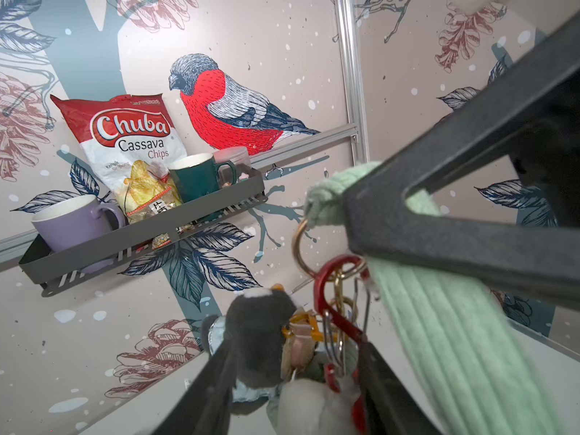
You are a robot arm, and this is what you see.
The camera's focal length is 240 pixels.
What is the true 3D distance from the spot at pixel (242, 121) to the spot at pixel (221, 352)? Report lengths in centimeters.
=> 62.5 cm.
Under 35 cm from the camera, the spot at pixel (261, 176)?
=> No.
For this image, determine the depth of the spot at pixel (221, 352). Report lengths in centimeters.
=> 8.5 cm.
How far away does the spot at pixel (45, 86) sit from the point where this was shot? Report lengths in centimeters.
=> 45.0 cm.
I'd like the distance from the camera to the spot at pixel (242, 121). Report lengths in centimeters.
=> 63.6 cm.
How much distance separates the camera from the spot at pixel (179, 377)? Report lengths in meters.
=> 0.632 m.
